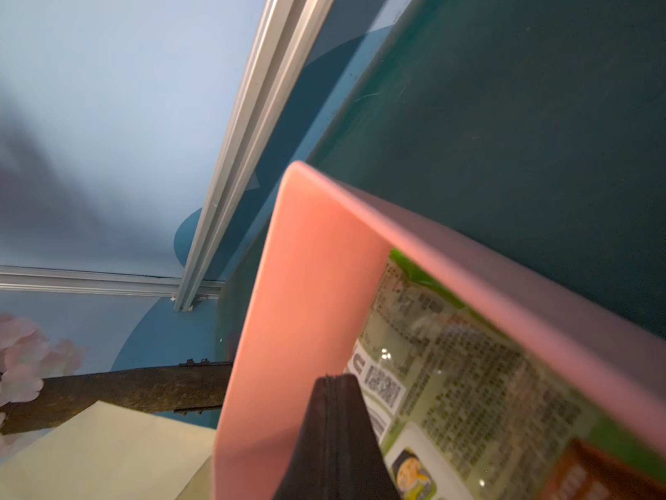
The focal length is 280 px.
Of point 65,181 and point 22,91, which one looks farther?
point 65,181

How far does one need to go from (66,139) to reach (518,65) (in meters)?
0.400

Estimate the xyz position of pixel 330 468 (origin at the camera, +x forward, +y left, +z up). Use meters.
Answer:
(0.061, 0.001, -0.044)

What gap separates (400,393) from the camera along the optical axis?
0.451 feet

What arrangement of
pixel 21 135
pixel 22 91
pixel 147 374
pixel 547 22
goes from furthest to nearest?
1. pixel 147 374
2. pixel 21 135
3. pixel 22 91
4. pixel 547 22

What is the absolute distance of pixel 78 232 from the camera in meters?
0.417

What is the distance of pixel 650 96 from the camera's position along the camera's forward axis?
87 mm

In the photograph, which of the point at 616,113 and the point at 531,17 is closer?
the point at 616,113

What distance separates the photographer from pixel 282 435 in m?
0.166

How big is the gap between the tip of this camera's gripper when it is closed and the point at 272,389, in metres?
0.072

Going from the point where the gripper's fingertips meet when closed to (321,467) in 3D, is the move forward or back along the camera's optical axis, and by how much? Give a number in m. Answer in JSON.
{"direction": "back", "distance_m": 0.035}

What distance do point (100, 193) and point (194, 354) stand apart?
0.400 meters

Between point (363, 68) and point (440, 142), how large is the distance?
0.121 meters

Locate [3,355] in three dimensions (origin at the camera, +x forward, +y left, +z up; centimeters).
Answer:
(28.0, 34.1, -10.2)

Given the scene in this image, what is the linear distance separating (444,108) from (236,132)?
0.559ft

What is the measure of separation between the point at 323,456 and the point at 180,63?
11.31 inches

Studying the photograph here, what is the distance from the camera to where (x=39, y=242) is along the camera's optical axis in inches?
16.53

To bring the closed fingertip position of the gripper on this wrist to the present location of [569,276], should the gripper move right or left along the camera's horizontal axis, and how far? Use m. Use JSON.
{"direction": "right", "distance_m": 0.078}

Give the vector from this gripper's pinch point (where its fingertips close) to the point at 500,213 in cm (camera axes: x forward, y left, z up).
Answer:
(2.4, -6.9, 6.3)

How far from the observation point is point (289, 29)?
0.182m

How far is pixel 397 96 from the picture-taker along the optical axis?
7.33 inches

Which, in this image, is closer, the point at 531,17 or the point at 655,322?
the point at 655,322

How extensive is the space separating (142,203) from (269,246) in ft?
1.222

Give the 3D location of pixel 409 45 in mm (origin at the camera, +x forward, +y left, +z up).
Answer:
(182, -50, 125)

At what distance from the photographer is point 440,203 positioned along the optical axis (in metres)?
0.146

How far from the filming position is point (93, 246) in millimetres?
459

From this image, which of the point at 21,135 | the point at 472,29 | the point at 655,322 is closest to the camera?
the point at 655,322
